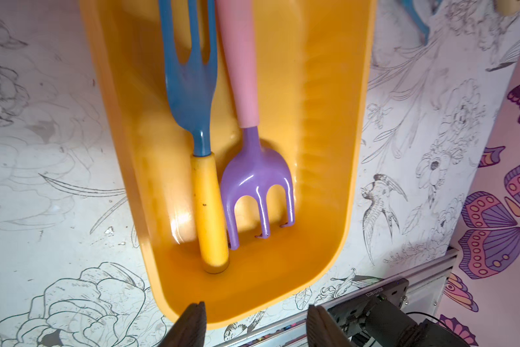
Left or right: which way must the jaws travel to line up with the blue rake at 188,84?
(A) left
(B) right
(A)
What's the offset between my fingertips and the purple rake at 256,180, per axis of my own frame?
1mm to the left, 13mm up and 108mm forward
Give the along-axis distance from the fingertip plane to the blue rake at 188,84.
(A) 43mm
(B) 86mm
(B)
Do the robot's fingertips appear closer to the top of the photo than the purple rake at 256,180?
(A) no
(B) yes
(A)
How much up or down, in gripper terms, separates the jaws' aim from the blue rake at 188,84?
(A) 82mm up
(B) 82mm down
(A)
